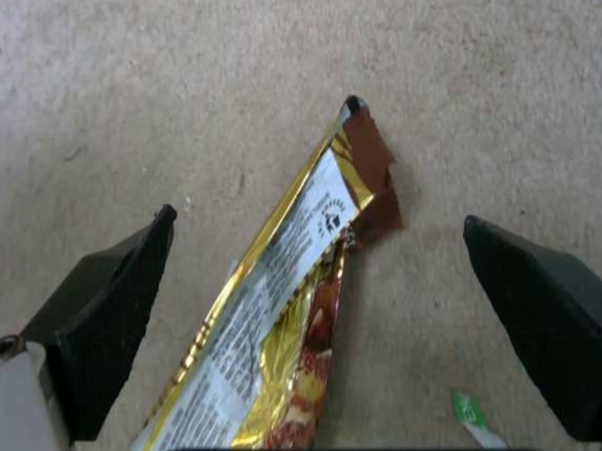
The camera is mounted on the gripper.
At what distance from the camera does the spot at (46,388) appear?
About 6.3 centimeters.
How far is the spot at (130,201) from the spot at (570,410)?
Roughly 22.3 centimeters.
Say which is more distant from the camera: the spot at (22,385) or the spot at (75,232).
The spot at (75,232) is farther.
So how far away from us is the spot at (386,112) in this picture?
It's about 18.8 centimeters away.
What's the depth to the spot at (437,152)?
Around 17.6 centimeters.
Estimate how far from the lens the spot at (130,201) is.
21.5 centimeters, roughly.
